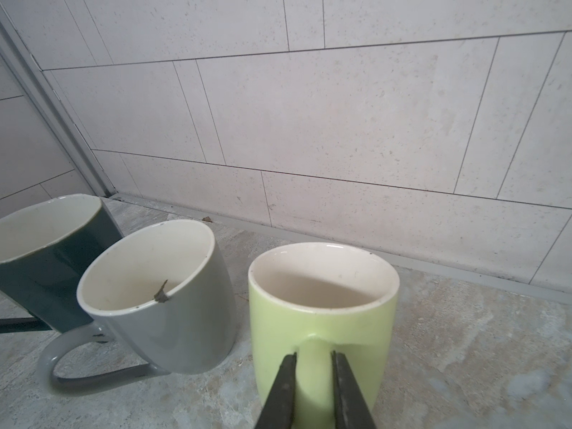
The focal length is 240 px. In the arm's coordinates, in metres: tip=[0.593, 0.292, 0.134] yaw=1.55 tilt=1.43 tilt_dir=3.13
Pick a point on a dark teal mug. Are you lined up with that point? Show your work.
Dark teal mug: at (39, 252)
Spot straight below the gripper: (311, 369)
Gap right in the picture ≈ -0.181 m
Gap up in the picture ≈ 0.077 m
Picture right, in the arm's axes = (cos(yaw), sin(yaw)) = (cos(1.55), sin(1.55)) = (0.021, 1.000)
Picture up, in the arm's axes = (-sin(yaw), cos(yaw)) = (-1.000, 0.021)
Move = gap right · picture right + gap up · picture up = -0.181 · (0.021, 1.000) + 0.077 · (-1.000, 0.021) = (-0.081, -0.179) m
Target = tip + move = (0.593, 0.292) + (-0.081, -0.179) = (0.512, 0.113) m
Length of the move = √((-0.081)² + (-0.179)²) = 0.196 m
Lined up (within 0.02 m)? 0.196 ≥ 0.02, so no
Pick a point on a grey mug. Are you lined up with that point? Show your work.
Grey mug: at (161, 293)
Spot straight below the gripper: (311, 369)
Gap right in the picture ≈ -0.083 m
Gap up in the picture ≈ 0.044 m
Picture right, in the arm's axes = (cos(yaw), sin(yaw)) = (cos(1.55), sin(1.55)) = (0.021, 1.000)
Picture up, in the arm's axes = (-sin(yaw), cos(yaw)) = (-1.000, 0.021)
Move = gap right · picture right + gap up · picture up = -0.083 · (0.021, 1.000) + 0.044 · (-1.000, 0.021) = (-0.046, -0.082) m
Target = tip + move = (0.593, 0.292) + (-0.046, -0.082) = (0.547, 0.210) m
Length of the move = √((-0.046)² + (-0.082)²) = 0.094 m
Lined up (within 0.02 m)? 0.094 ≥ 0.02, so no
